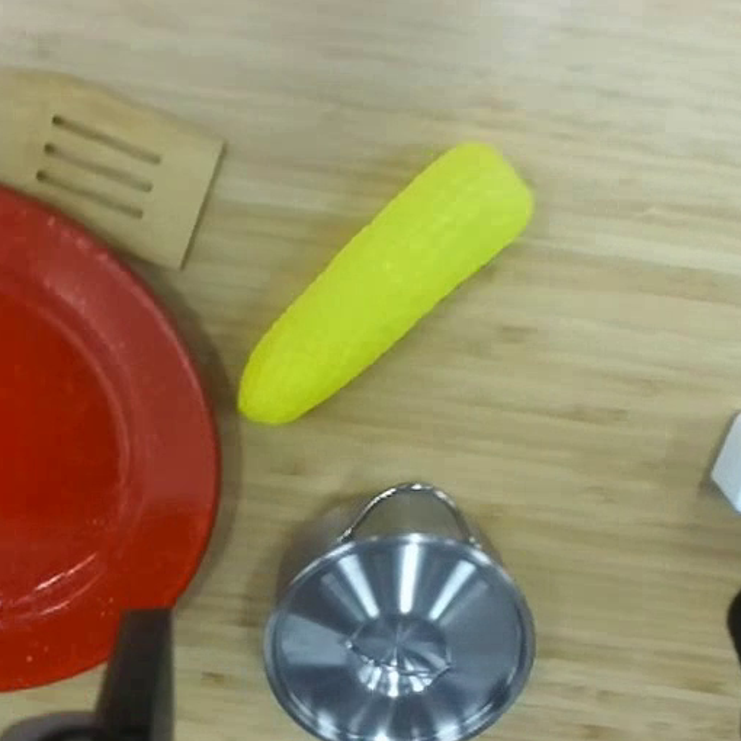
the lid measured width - 122 millimetres.
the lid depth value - 476 millimetres.
